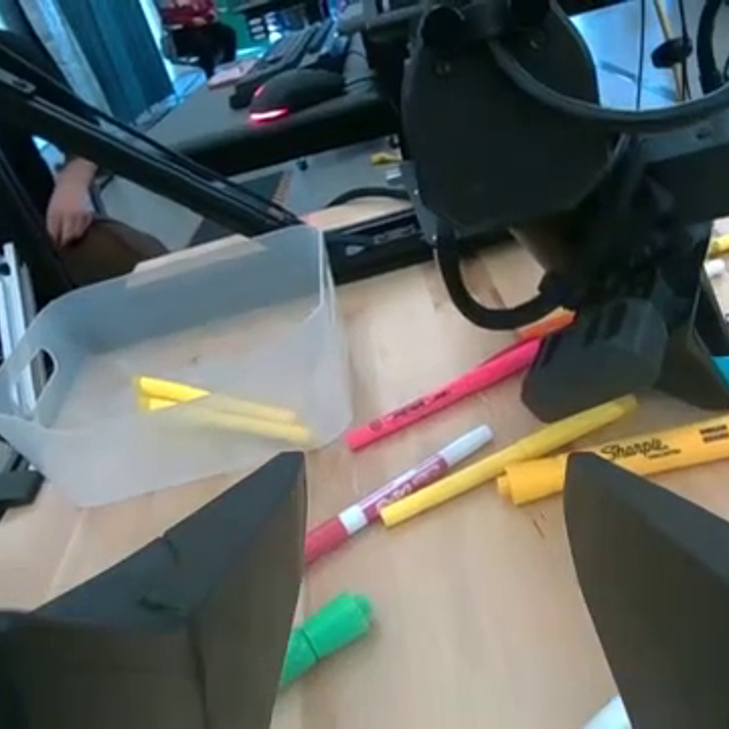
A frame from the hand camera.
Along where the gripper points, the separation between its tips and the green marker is 10.9 centimetres.
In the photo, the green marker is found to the left of the gripper.
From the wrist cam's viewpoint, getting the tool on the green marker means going down.
